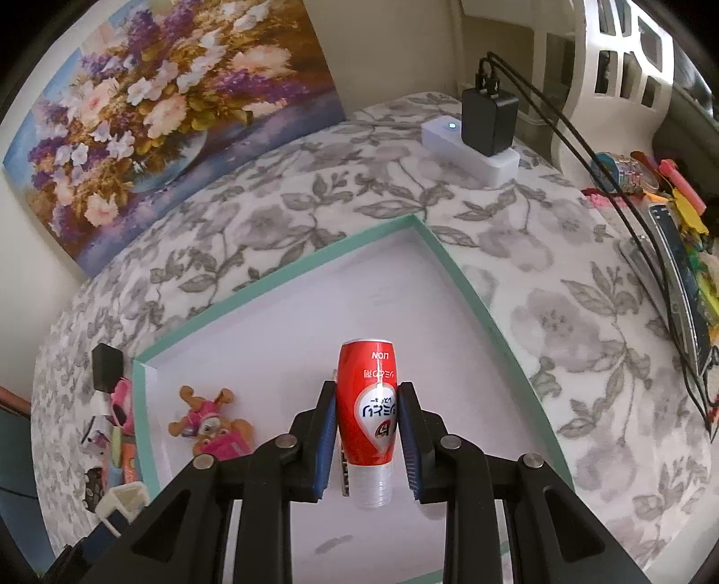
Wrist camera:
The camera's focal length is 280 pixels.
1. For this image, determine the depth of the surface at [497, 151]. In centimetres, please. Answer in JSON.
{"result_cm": 21.6}
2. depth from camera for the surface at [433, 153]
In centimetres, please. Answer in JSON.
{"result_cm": 27.5}
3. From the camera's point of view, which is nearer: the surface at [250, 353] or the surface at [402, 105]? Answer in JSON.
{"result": "surface at [250, 353]"}
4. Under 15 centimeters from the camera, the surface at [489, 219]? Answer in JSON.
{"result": false}
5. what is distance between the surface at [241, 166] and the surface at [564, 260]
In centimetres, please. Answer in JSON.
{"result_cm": 44.3}
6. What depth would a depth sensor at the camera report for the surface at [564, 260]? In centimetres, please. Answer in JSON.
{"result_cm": 19.1}
